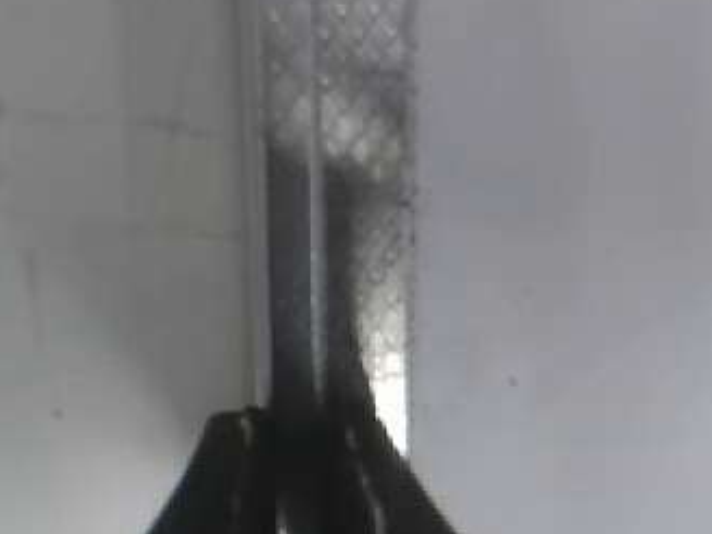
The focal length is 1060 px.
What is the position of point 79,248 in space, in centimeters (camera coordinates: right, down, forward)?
(-3.1, -0.2, 11.6)

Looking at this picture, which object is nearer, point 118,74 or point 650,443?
point 118,74

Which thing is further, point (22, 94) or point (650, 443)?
point (650, 443)

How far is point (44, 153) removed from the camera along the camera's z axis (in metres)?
0.112

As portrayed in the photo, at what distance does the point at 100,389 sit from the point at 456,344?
0.043 metres

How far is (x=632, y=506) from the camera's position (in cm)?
14.3

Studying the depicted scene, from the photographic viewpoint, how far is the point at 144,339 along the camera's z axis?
0.121 metres

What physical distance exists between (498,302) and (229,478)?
0.044 metres

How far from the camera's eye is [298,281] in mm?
113

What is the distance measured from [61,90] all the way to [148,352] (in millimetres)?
32

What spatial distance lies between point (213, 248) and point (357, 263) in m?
0.016

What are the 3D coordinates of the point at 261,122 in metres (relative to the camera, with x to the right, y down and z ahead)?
(-0.010, -0.015, 0.109)

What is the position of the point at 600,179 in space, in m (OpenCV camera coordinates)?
(0.028, -0.010, 0.127)

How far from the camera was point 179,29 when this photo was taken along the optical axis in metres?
0.107

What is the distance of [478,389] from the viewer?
133 millimetres

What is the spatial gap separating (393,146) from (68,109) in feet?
0.114

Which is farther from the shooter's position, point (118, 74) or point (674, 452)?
point (674, 452)

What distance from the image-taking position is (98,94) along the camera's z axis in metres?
0.109

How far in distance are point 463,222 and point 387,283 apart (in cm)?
1.4

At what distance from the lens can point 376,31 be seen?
0.108 metres

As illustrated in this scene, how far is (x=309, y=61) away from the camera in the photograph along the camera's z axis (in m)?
0.107
